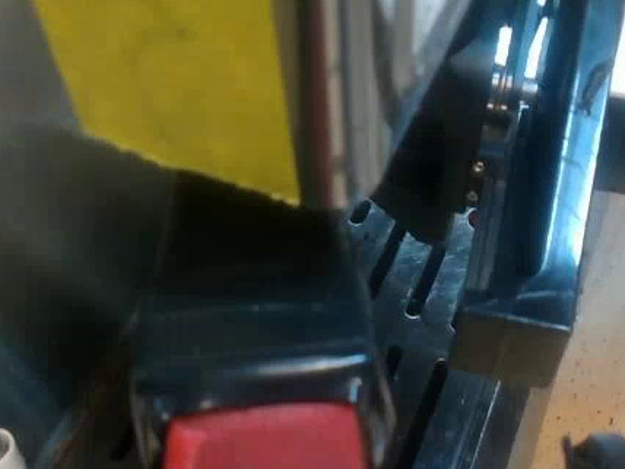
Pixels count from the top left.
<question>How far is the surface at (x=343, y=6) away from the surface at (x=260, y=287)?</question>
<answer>Somewhere around 0.034 m.</answer>
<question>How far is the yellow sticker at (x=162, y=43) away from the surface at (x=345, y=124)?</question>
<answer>Somewhere around 0.018 m.</answer>
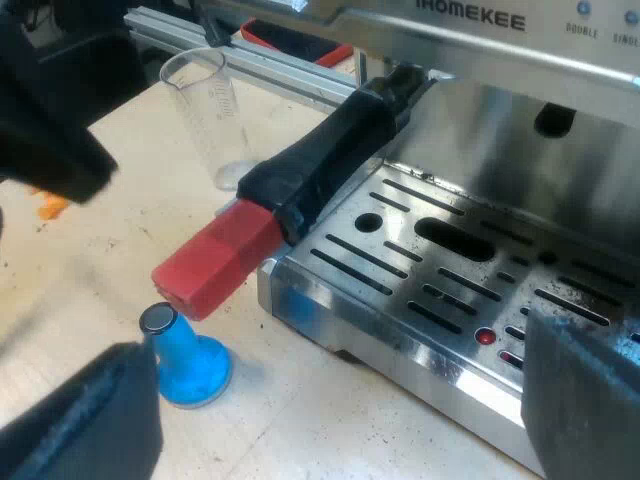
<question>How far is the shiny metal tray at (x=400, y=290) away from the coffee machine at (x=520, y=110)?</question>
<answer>Somewhere around 0.125 m.</answer>
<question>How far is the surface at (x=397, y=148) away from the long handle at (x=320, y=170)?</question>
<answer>Somewhere around 0.164 m.</answer>
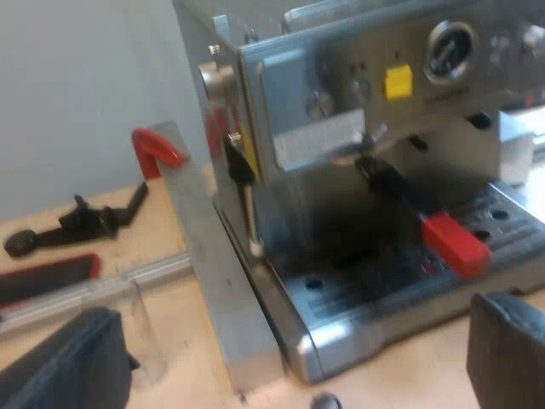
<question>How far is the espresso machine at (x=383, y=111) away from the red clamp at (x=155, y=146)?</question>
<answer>Somewhere around 0.491 m.</answer>
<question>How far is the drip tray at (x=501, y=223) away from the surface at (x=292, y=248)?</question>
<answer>Somewhere around 0.225 m.</answer>
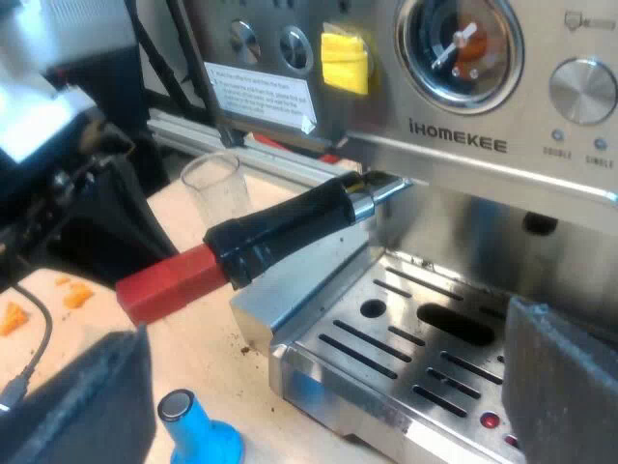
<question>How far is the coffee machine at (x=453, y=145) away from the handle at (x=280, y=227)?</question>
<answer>Somewhere around 0.131 m.</answer>
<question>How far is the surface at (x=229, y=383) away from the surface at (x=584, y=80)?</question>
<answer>Somewhere around 0.369 m.</answer>
